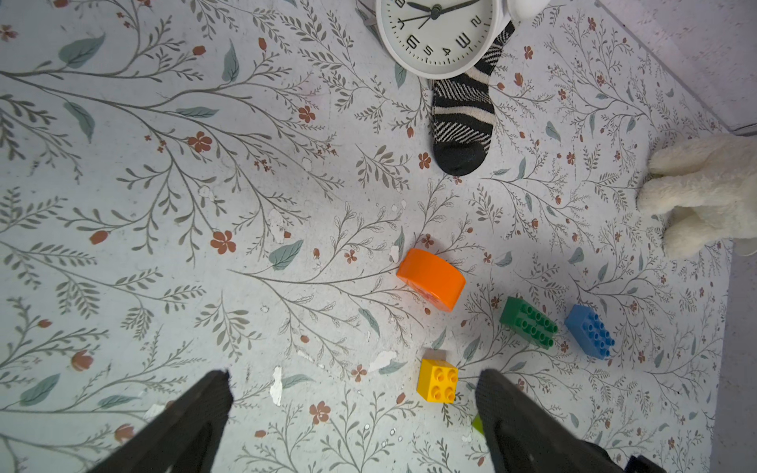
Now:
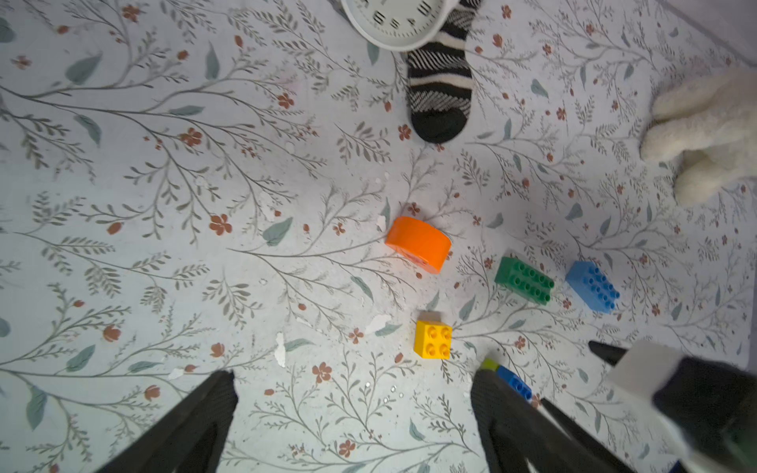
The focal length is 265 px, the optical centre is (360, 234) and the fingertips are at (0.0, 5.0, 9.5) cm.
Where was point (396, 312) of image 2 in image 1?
[402, 349]
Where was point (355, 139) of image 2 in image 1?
[375, 163]
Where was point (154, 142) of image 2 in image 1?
[157, 143]
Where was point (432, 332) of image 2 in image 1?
[439, 375]
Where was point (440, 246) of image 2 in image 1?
[456, 285]
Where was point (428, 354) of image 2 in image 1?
[433, 397]
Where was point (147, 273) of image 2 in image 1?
[132, 292]
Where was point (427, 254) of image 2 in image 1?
[439, 290]
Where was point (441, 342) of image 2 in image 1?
[447, 385]
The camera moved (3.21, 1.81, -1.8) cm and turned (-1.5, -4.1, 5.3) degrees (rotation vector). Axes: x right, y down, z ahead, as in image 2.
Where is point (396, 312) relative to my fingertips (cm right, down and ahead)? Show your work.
Match in image 1: (402, 349)
Lens distortion: small
Without the rotation = (402, 349) rotated by (1.5, 4.1, -5.3) degrees = (431, 337)
Parallax in x = 431 - 396 = 35 px
Pixels from centre = 431 - 360 = 71 px
Depth = (focal length * move right - pixels from centre * move ahead) / parallax = (265 * 3.21 - 71 * (-1.8)) / 35 = (850.65 - (-127.8)) / 35 = 978.45 / 35 = 28.0 cm
Right of the camera ≈ 3.8 cm
Down from the camera ≈ 7.7 cm
Offset = (right, down, depth) - fingertips = (3.8, 7.7, 28.0) - (0.0, 5.0, 9.5) = (3.8, 2.7, 18.5) cm
Would closing now pinch that exact spot? no
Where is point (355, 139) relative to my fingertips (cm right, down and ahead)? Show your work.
Match in image 1: (375, 163)
Lens distortion: small
Without the rotation = (375, 163) rotated by (1.5, 4.1, -5.3) degrees = (387, 153)
Parallax in x = 387 - 355 = 32 px
Pixels from centre = 387 - 360 = 27 px
Depth = (focal length * move right - pixels from centre * move ahead) / parallax = (265 * 3.21 - 27 * (-1.8)) / 32 = (850.65 - (-48.6)) / 32 = 899.25 / 32 = 28.1 cm
Right of the camera ≈ -0.5 cm
Down from the camera ≈ -9.5 cm
Offset = (right, down, depth) - fingertips = (-0.5, -9.5, 28.1) - (0.0, 5.0, 9.5) = (-0.5, -14.5, 18.6) cm
Would closing now pinch that exact spot? no
